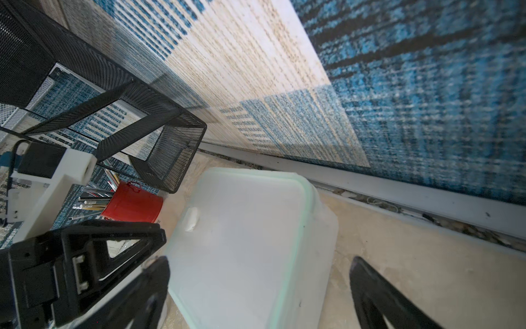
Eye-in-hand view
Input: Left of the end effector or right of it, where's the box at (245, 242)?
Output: Pretty sure it's left.
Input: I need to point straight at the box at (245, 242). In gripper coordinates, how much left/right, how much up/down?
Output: Move the gripper 1 cm to the left and 4 cm down.
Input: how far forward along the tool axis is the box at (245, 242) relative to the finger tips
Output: Looks like 5 cm.
